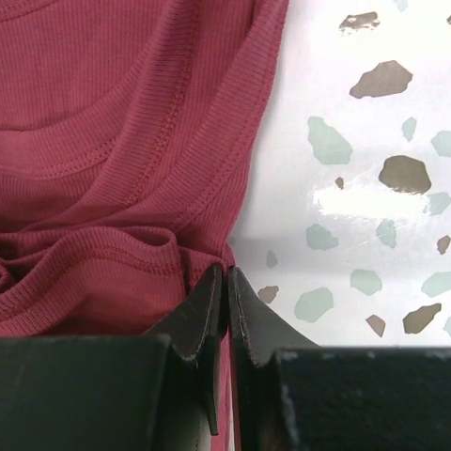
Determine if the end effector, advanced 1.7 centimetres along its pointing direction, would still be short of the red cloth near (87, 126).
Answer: yes
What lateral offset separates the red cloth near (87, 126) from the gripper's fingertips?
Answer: Around 53 millimetres left.
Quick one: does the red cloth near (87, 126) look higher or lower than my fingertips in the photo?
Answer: The red cloth near (87, 126) is higher in the photo.
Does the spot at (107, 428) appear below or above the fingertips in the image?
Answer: In the image, the spot at (107, 428) is below the fingertips.
